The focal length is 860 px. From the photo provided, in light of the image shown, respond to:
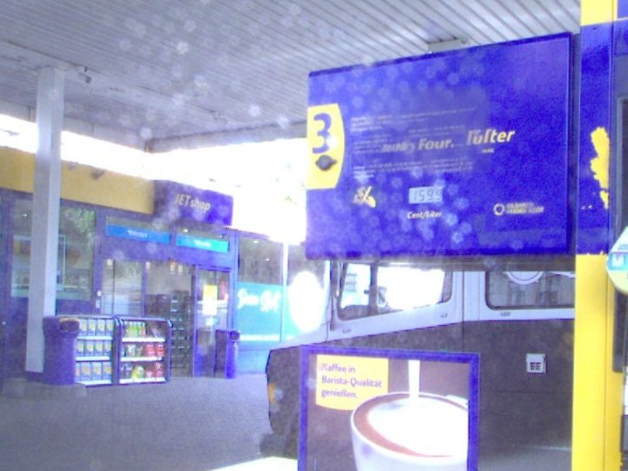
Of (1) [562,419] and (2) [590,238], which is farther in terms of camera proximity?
(1) [562,419]

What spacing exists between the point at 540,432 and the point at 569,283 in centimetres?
433

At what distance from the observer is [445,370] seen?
220 inches

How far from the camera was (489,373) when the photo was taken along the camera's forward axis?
548cm

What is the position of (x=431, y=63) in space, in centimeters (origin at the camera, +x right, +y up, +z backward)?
(20, 26, -137)

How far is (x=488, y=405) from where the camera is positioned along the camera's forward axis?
545 centimetres

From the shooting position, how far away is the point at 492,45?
4.33 feet

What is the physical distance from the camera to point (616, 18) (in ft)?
3.94

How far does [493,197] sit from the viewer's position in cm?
128

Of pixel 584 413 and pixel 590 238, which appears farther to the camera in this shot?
pixel 584 413

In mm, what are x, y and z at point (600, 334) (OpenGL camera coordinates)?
(519, -170, -1516)

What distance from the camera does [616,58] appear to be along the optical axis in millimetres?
1200

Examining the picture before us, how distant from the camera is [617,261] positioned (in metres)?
1.26

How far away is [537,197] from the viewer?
1.26 meters

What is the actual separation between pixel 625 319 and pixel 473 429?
4.46 m

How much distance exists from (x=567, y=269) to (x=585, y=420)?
14.0 feet

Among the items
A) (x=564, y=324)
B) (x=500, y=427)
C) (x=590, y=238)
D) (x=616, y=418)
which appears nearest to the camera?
(x=590, y=238)

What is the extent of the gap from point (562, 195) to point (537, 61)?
19cm

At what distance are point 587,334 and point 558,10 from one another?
585 millimetres

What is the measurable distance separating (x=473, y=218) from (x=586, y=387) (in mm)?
4230

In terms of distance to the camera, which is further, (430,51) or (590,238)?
(430,51)

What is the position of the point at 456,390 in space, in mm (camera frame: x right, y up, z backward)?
(983, -983, -5593)

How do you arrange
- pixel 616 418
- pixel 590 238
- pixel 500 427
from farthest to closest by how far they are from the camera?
pixel 500 427 > pixel 616 418 > pixel 590 238
